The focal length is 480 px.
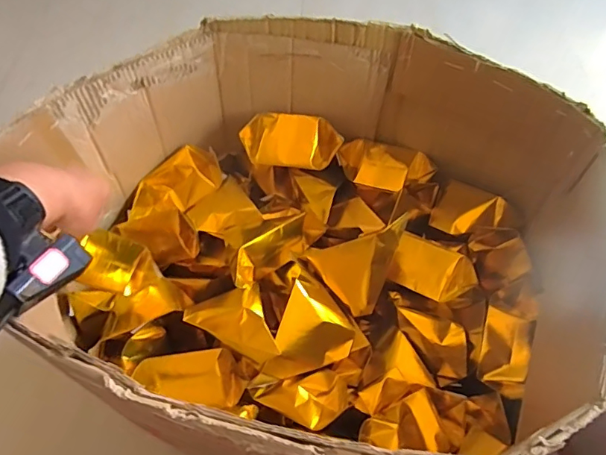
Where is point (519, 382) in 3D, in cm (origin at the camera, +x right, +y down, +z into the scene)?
(24.7, 17.6, 52.1)

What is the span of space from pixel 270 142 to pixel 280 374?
0.328 meters

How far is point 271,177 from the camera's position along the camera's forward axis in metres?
0.758

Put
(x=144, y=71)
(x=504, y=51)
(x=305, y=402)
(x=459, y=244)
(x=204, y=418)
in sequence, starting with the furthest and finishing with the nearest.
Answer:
(x=504, y=51) → (x=459, y=244) → (x=144, y=71) → (x=305, y=402) → (x=204, y=418)

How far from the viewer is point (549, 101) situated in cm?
53.5

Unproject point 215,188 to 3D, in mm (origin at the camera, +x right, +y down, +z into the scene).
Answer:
(-127, -56, 723)

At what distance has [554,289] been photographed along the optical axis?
0.540 m

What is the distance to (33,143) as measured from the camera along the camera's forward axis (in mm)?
546

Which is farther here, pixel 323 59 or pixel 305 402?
pixel 323 59

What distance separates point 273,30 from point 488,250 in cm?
38.9

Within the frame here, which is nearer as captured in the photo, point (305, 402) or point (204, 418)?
point (204, 418)

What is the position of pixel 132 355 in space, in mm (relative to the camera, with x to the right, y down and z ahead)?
(-207, 157, 592)

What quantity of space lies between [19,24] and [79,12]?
7.03 inches

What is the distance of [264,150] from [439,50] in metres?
0.270

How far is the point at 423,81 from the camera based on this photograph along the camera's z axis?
0.631 meters

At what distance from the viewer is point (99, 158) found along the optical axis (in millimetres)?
631

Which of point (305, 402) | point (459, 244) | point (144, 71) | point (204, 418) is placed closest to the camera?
point (204, 418)

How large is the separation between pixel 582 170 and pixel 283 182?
427 millimetres

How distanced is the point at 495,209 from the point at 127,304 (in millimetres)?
503

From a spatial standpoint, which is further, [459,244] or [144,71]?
[459,244]

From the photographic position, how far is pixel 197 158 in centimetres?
72.2

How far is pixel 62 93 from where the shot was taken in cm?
55.0

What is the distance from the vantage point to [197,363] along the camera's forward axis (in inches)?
22.36
